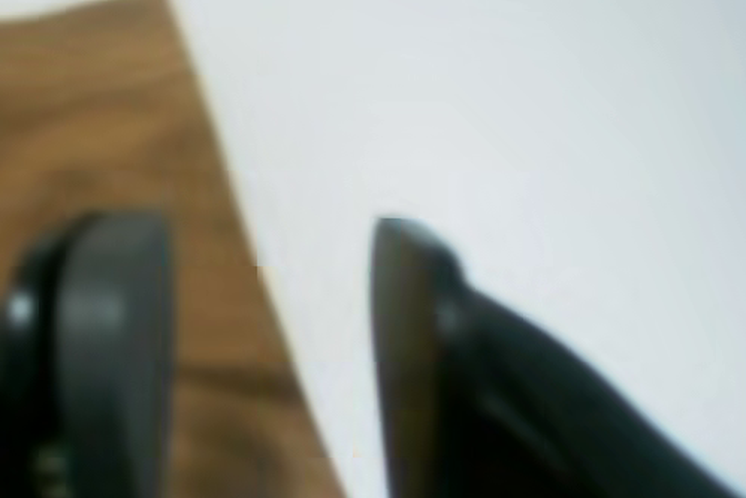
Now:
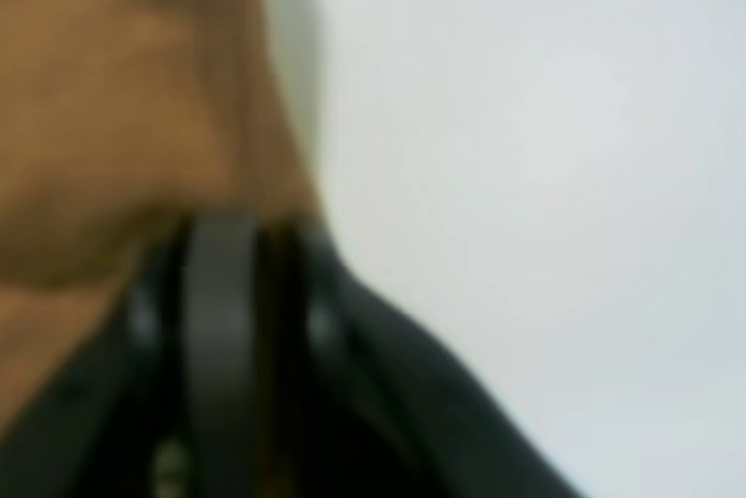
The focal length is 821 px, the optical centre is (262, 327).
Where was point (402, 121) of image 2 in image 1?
[285, 251]
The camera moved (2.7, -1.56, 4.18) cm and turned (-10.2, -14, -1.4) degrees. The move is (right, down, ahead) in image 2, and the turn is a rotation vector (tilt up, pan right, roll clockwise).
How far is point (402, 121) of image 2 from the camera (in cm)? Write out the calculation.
Match in image 1: (285, 251)
Lens distortion: small
With the camera's turn undone = (285, 251) rotated by (10.2, 14, 1.4) degrees = (500, 96)
Shift in x = 500 − 402 = 98 px
Pixels from centre = 500 − 262 = 238 px
Depth = (focal length × move right − pixels from centre × move ahead) ÷ shift = (821 × 2.7 − 238 × 4.18) ÷ 98 = (2216.7 − 994.84) ÷ 98 = 1221.86 ÷ 98 = 12.5 cm
